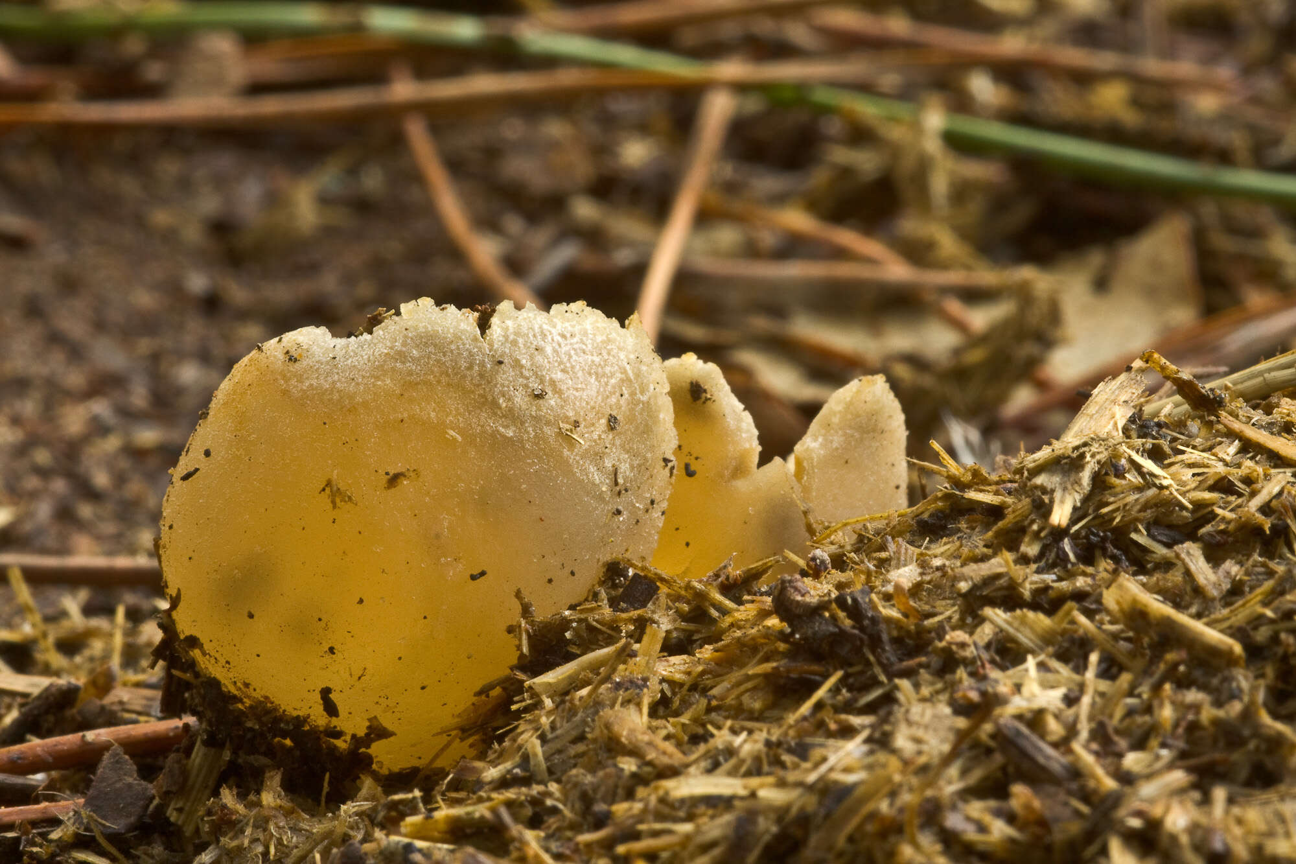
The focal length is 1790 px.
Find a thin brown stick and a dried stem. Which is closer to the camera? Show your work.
Thin brown stick: at (1015, 48), depth ≈ 20.0 cm
Dried stem: at (845, 274), depth ≈ 17.3 cm
Compare the depths: 17.3 < 20.0
Answer: dried stem
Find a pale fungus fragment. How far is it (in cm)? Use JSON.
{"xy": [469, 502], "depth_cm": 10.6}
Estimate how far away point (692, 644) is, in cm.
10.8
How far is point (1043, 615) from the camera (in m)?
0.103
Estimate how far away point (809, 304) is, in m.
0.175
